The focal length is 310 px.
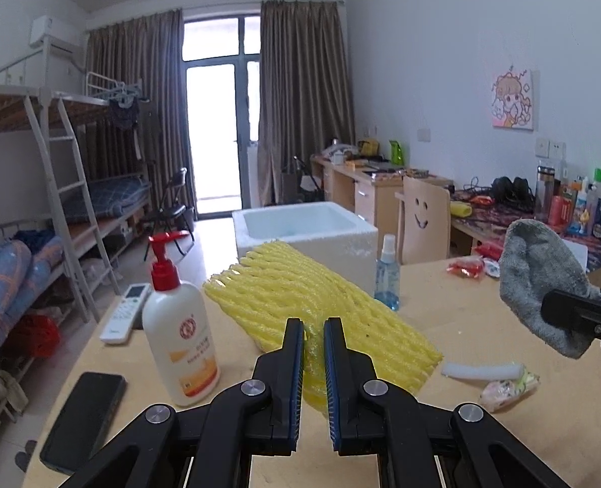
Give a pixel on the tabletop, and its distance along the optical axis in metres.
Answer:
(486,335), 0.396 metres

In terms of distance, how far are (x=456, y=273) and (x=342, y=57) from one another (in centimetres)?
351.1

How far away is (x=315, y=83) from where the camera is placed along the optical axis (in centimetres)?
330.3

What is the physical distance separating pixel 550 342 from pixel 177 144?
3762mm

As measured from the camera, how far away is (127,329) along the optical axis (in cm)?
41.9

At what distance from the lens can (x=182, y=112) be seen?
10.630ft

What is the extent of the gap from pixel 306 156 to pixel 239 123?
912 millimetres

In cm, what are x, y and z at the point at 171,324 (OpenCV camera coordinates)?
(-12.6, 7.7, 27.5)

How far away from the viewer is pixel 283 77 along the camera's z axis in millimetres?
3213

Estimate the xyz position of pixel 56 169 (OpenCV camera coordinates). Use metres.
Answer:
(-2.649, -0.809, 2.508)

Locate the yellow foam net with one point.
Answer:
(320,305)

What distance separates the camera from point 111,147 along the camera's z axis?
10.350 ft

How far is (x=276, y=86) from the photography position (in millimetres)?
3252

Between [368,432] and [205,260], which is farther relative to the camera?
[205,260]

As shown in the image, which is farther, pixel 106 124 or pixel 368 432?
pixel 106 124

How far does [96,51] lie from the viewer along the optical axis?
267.2 centimetres

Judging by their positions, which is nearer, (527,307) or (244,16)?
(527,307)

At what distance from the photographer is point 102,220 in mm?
2408

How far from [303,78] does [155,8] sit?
7.064ft
